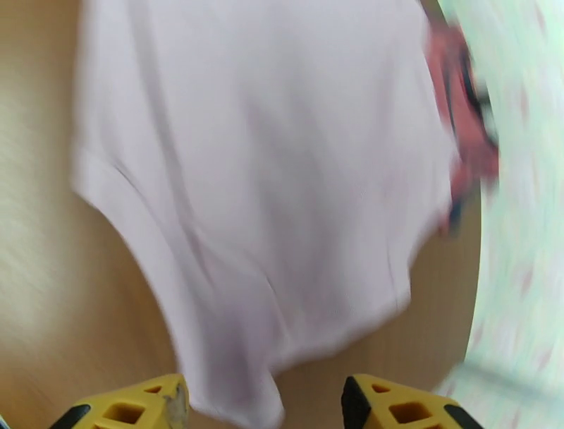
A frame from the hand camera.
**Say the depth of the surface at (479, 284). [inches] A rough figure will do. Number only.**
20

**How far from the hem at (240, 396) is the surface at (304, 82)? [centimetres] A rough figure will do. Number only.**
26

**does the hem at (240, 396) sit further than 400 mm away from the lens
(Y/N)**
N

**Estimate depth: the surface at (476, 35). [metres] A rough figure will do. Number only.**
0.33

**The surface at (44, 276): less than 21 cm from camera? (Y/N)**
Y

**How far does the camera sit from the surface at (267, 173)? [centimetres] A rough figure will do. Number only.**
21

